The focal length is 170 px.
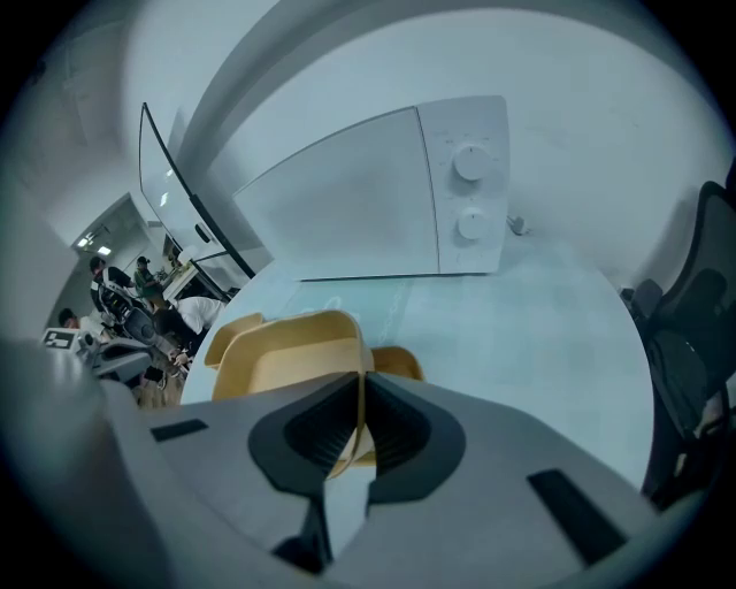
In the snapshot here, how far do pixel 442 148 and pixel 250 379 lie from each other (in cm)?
32.5

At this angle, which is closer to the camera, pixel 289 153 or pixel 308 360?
pixel 308 360

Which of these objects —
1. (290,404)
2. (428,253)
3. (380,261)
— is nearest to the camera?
(290,404)

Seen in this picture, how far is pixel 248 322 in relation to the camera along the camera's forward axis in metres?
0.349

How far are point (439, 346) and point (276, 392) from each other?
0.668 feet

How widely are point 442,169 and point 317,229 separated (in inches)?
8.34

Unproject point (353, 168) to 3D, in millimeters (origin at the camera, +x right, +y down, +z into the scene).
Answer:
(-17, -156, 195)

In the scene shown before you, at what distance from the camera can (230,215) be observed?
1.027 meters

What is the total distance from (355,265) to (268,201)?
19.8 cm

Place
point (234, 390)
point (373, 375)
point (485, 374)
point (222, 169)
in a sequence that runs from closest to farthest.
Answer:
1. point (373, 375)
2. point (234, 390)
3. point (485, 374)
4. point (222, 169)

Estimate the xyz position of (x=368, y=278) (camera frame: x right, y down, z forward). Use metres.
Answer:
(0.003, -0.024, 0.360)

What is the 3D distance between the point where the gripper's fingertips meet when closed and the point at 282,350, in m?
0.105

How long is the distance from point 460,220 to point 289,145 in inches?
28.69

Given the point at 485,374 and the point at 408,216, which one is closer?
the point at 485,374

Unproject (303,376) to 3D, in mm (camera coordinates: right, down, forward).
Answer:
(-60, 81, 148)

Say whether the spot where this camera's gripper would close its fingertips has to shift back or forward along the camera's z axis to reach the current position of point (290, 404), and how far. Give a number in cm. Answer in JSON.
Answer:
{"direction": "back", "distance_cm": 4.3}

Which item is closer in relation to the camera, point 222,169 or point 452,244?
point 452,244

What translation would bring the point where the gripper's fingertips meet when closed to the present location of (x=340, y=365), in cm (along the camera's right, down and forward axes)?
(-1.6, 1.3, 3.9)

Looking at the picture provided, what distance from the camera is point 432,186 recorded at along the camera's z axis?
7.32 inches

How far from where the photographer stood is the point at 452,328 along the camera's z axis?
22.7cm

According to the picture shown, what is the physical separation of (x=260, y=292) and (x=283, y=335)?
40.9 centimetres

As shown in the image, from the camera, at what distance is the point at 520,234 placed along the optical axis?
0.981ft

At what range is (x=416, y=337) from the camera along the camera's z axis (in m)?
0.237

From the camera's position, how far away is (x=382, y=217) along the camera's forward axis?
0.240 metres

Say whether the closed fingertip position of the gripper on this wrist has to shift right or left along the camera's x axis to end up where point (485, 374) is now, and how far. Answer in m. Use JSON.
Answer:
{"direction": "right", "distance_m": 0.148}

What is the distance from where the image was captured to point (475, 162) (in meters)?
0.145

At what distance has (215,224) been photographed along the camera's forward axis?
637mm
